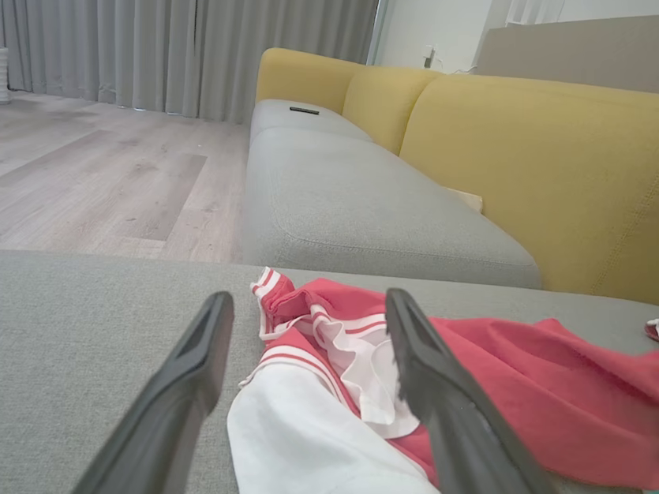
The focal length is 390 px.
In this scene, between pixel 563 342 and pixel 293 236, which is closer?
pixel 563 342

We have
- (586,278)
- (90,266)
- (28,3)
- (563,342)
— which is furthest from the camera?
(28,3)

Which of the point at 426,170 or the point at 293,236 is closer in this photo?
the point at 293,236

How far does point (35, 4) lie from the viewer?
2.908 m

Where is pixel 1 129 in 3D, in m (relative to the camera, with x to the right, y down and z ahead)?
(-1.807, -0.652, 2.004)

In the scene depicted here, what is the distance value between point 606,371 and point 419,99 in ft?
4.940

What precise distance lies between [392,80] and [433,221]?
133.1cm

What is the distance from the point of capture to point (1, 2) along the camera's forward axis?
283.3cm

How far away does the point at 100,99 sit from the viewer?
3.271m

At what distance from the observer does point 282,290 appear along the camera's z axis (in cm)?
31.5

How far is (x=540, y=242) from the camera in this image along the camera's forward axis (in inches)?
33.35

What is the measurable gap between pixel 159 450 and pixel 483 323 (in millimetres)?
257

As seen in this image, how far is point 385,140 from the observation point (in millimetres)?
1806

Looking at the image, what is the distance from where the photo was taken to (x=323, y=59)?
273.8 centimetres

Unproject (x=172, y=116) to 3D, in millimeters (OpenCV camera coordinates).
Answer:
(-1344, -1120, 3277)

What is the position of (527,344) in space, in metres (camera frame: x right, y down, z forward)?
(0.134, 0.066, 0.264)

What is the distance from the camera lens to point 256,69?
341.9cm

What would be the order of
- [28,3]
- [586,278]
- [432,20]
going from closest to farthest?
1. [586,278]
2. [432,20]
3. [28,3]

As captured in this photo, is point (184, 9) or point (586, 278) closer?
point (586, 278)

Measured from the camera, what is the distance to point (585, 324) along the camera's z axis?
463 millimetres

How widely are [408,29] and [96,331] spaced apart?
287.6cm

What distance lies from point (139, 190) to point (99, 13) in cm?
240.8

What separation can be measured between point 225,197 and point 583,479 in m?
1.643
